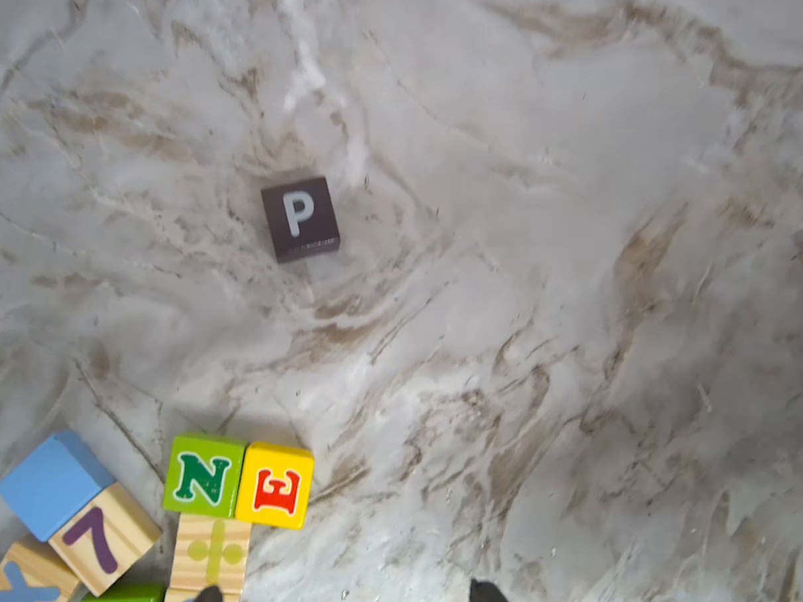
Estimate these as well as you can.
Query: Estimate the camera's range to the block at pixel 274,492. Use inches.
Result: about 7.3 in
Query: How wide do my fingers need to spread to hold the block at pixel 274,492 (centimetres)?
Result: about 2.8 cm
